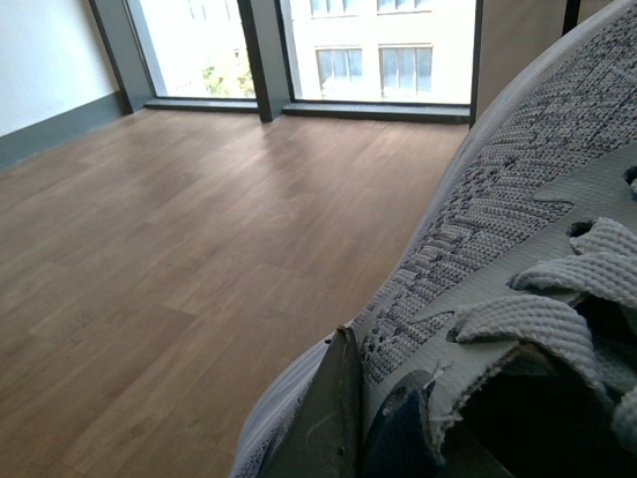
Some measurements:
### The surface at (253, 224) is less than 86 cm from camera, true?
No

### distance from camera to the surface at (313, 221)? Roughly is fine. Reply in plain English.
Looking through the camera, the surface at (313, 221) is about 122 cm away.

### How far does the camera sit from the surface at (298, 245)? Roughly is fine. Reply in plain English.
The distance from the camera to the surface at (298, 245) is 112 cm.

